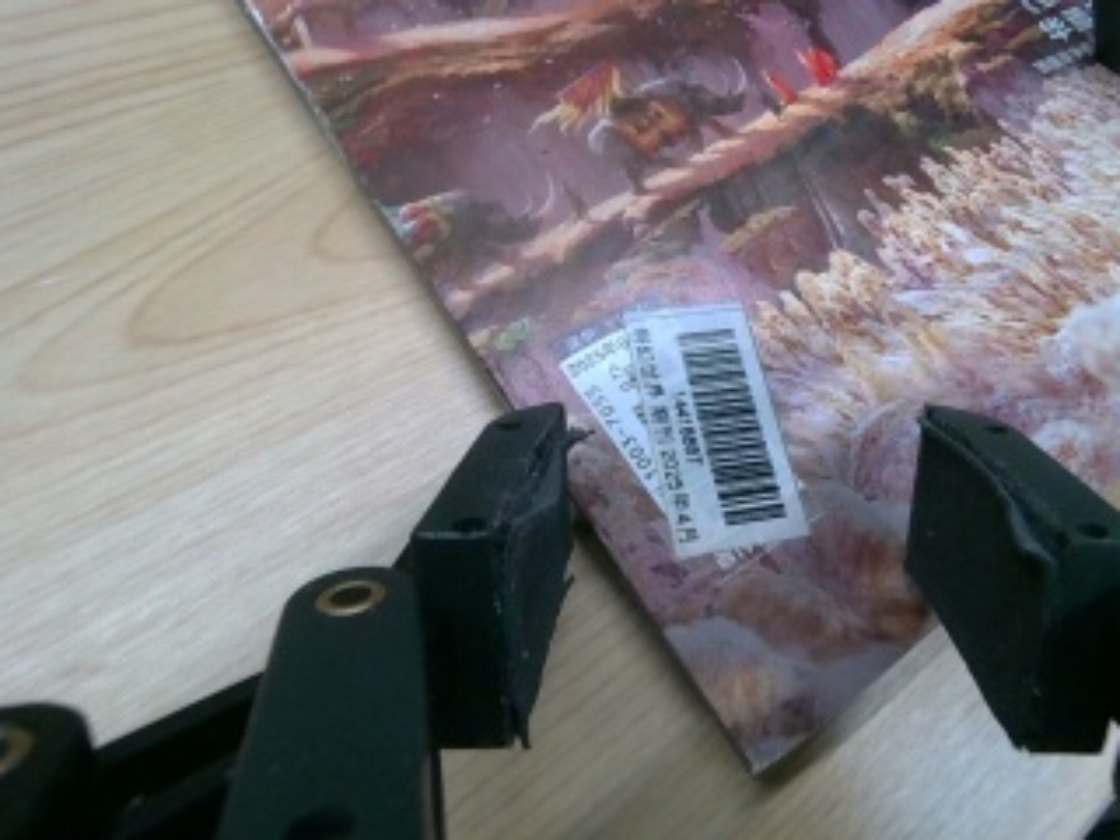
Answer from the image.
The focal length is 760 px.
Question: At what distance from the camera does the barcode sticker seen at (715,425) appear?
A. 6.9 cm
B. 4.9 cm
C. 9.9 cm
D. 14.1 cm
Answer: C

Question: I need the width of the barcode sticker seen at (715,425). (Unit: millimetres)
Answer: 17 mm

